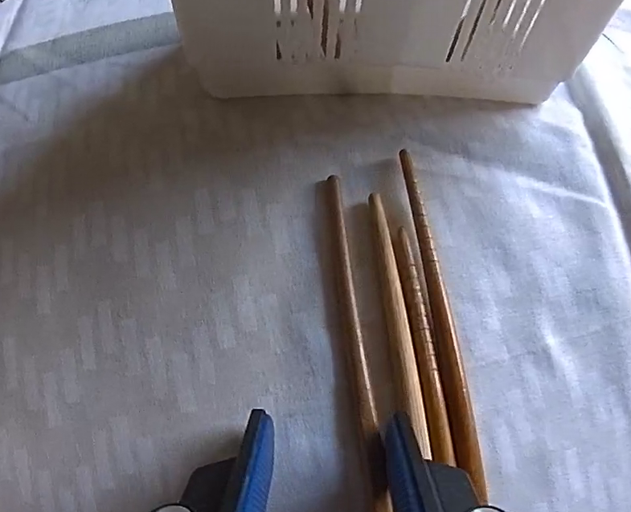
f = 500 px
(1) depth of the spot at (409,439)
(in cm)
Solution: 10.2 cm
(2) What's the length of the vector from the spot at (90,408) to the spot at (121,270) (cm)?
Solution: 4.2 cm
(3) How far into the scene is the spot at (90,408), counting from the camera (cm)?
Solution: 12.5 cm
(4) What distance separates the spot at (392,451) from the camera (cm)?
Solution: 10.4 cm
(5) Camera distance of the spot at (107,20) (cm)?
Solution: 18.4 cm
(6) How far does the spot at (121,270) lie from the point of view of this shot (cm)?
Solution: 14.1 cm
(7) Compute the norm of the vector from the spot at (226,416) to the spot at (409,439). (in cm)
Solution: 5.1 cm
